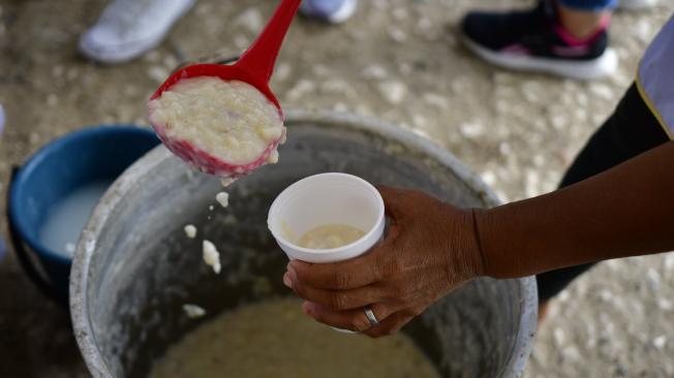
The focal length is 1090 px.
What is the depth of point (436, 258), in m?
0.783
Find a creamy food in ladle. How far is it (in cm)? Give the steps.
Location: (219, 119)
Opposite edges: (151, 100), (283, 136)
Apparent span = sqrt((283 - 151)^2 + (136 - 100)^2) = 137 px
True span ≈ 10.3 cm
Depth = focal length * true span / apparent span = 1090 * 10.3 / 137 = 81.9 cm
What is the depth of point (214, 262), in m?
1.053
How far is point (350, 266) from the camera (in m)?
0.773
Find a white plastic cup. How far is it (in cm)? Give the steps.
Location: (327, 212)
Opposite edges: (267, 222), (383, 208)
Apparent span = sqrt((383 - 267)^2 + (222 - 208)^2) = 117 px
True span ≈ 9.2 cm
Depth = focal length * true span / apparent span = 1090 * 9.2 / 117 = 85.7 cm
